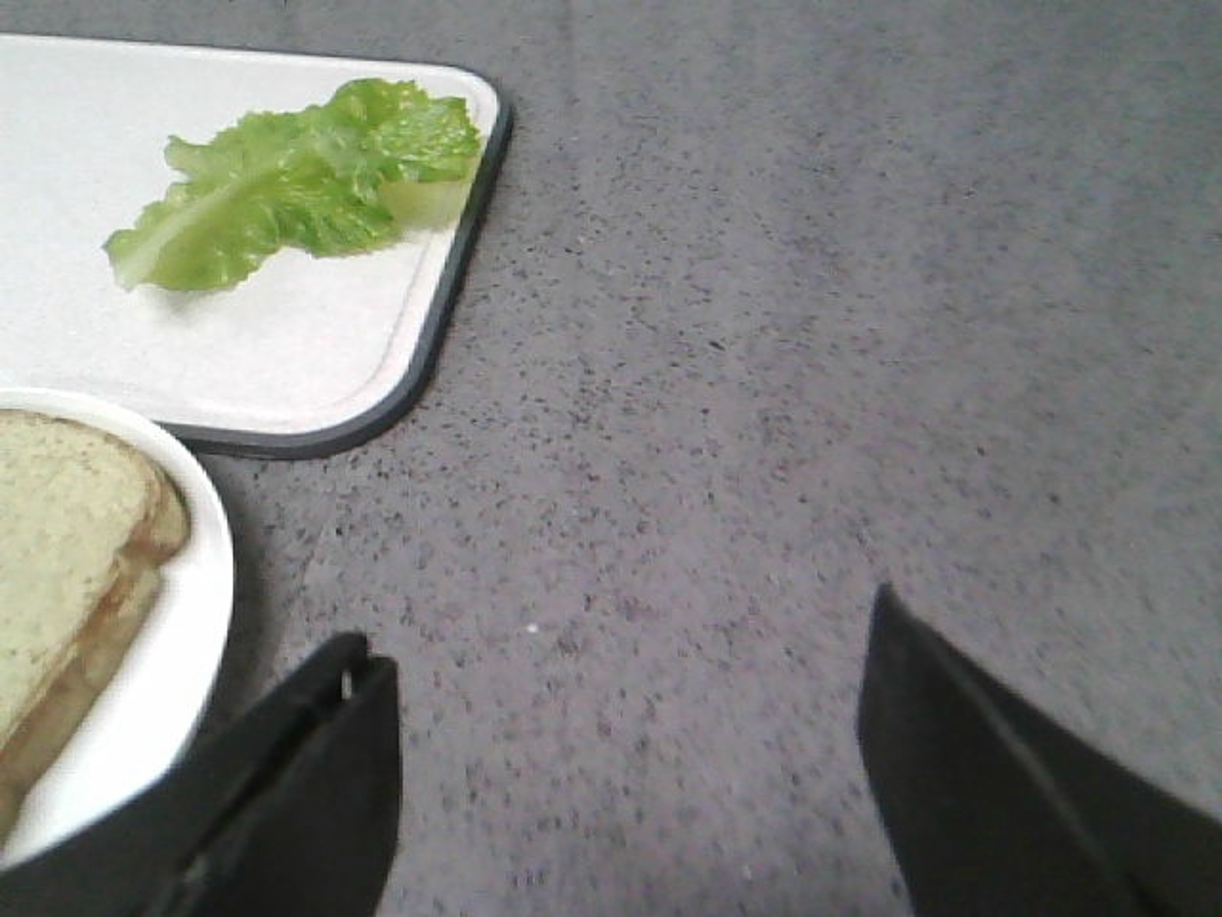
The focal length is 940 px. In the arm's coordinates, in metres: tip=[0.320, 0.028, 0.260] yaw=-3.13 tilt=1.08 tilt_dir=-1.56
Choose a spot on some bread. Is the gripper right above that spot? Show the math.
Bread: pixel (90, 514)
Going straight down, the gripper lands: below the picture
Offset right in the picture ≈ -0.155 m
Offset up in the picture ≈ 0.114 m
Picture right, in the arm's axes = (cos(yaw), sin(yaw)) = (cos(-3.13), sin(-3.13)) = (-1.000, -0.012)
Picture up, in the arm's axes = (-sin(yaw), cos(yaw)) = (0.012, -1.000)
Move = offset right · picture right + offset up · picture up = -0.155 · (-1.000, -0.012) + 0.114 · (0.012, -1.000) = (0.156, -0.112) m
Target = tip + move = (0.320, 0.028) + (0.156, -0.112) = (0.476, -0.084) m
Length of the move = √(0.156² + (-0.112)²) = 0.192 m
Lined up (within 0.02 m)? 0.192 ≥ 0.02, so no
